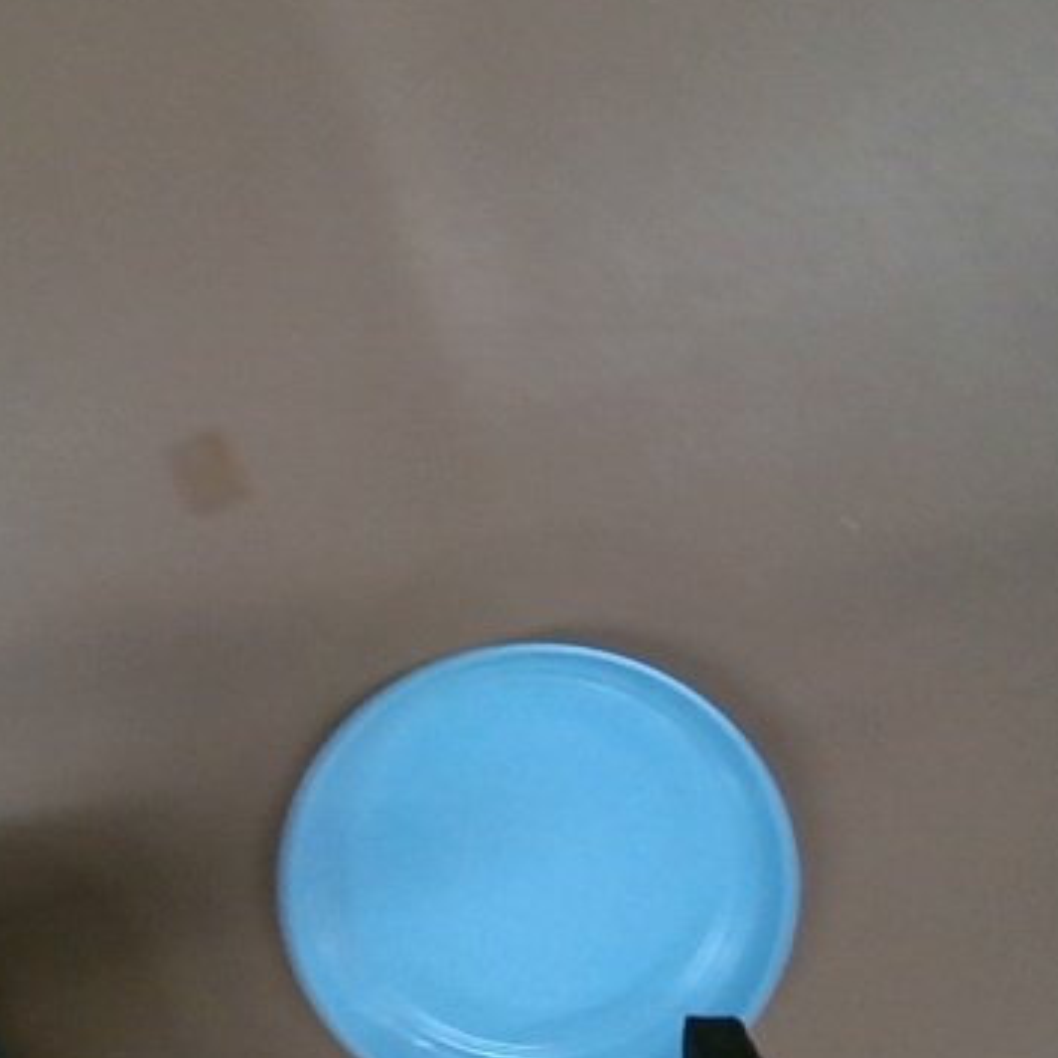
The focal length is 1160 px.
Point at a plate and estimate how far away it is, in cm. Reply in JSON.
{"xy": [540, 850], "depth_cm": 46.1}
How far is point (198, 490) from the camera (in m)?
0.448
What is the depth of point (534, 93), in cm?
42.1
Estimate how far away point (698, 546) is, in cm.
44.7
